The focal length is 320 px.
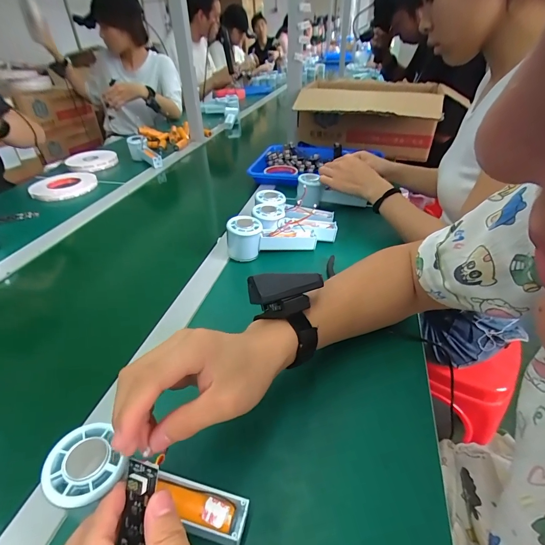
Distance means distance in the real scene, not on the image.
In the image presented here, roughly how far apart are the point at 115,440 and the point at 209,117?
158.9 cm

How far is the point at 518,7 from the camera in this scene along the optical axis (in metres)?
0.425

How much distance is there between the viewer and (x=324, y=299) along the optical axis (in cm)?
33.2

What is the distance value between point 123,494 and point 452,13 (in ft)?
2.224

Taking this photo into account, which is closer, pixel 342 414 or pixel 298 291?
pixel 298 291

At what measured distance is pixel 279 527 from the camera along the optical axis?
25.7 cm

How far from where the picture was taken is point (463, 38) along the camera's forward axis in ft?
1.541

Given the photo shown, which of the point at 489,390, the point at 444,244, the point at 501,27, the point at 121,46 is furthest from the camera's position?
the point at 121,46

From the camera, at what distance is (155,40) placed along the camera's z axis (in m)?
1.318

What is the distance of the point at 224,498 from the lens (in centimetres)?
24.2

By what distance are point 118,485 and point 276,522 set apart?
13.0cm

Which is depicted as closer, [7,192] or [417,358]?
[417,358]

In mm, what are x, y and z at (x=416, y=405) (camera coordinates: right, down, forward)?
(157, 145, 347)

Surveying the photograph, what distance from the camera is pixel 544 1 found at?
413mm

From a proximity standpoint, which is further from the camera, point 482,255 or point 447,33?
point 447,33

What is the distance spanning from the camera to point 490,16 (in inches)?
17.62

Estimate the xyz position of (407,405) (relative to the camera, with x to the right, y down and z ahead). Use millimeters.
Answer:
(147, 145, 347)

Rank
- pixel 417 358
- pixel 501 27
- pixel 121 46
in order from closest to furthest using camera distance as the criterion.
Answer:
pixel 417 358
pixel 501 27
pixel 121 46

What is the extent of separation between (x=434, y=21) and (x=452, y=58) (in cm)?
6.1

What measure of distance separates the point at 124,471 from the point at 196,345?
10.2 centimetres

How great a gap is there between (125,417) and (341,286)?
23.5cm

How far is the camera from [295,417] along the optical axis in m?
0.328

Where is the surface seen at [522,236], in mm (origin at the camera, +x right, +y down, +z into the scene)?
(197, -29, 251)
